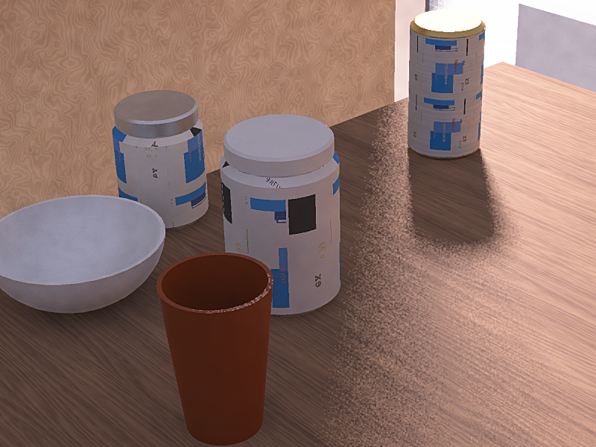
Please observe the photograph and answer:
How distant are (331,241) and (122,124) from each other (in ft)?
0.68

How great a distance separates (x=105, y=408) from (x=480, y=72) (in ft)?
1.55

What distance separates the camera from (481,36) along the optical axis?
1.04 m

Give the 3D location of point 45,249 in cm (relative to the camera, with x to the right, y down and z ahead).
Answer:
(-19.6, 2.0, 93.4)

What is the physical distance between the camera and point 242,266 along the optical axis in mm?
740

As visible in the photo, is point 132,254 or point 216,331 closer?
point 216,331

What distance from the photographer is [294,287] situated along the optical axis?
85.0cm

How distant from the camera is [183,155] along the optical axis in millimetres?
955

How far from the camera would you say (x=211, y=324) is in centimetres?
68.8

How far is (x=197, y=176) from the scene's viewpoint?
97.4 centimetres

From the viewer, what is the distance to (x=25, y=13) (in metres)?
1.10

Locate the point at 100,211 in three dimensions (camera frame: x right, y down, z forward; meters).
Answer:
(-0.155, -0.010, 0.945)

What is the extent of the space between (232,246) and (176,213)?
0.13 m

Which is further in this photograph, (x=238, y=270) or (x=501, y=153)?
(x=501, y=153)

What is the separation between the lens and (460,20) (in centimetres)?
105.5

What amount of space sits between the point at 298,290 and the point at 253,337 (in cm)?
14.9

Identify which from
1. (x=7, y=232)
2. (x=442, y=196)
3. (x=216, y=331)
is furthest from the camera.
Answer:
(x=442, y=196)

